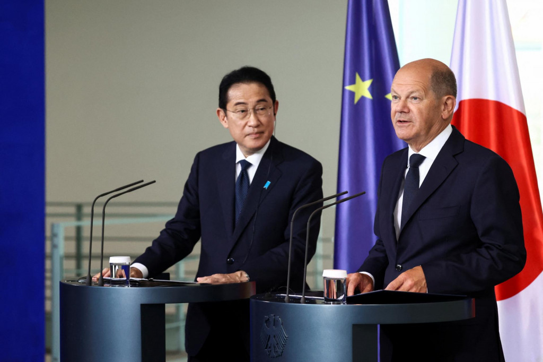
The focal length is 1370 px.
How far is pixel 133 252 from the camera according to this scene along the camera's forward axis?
53.7 feet

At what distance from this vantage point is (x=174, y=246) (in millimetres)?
5168

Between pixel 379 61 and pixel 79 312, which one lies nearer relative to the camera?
pixel 79 312

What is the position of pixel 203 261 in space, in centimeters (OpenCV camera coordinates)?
(-25, 30, 508)

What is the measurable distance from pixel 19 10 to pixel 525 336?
2.89 metres

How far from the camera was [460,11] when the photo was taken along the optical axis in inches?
251

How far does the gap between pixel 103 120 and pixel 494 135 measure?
444 inches

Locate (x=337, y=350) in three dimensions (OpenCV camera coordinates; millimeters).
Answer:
(153, 390, 3178)

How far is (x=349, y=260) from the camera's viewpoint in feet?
21.6

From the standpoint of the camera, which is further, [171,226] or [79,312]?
[171,226]

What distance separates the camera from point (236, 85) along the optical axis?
5.11m

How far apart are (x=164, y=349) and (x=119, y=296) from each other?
0.29m

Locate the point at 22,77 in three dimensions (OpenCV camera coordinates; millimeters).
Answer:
(-1226, -507, 6754)

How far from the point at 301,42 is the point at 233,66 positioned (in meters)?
0.92

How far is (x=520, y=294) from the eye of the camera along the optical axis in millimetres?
5902

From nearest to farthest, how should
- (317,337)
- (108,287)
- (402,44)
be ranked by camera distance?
(317,337), (108,287), (402,44)

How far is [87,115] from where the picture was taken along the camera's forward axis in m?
17.0

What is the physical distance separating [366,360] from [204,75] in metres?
13.6

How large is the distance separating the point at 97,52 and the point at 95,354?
13.1 metres

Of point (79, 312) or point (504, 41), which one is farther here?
point (504, 41)

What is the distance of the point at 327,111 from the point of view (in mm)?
16547

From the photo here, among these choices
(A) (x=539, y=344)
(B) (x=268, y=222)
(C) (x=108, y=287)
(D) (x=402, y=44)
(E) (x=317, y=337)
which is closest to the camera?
(E) (x=317, y=337)

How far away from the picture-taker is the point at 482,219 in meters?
3.80
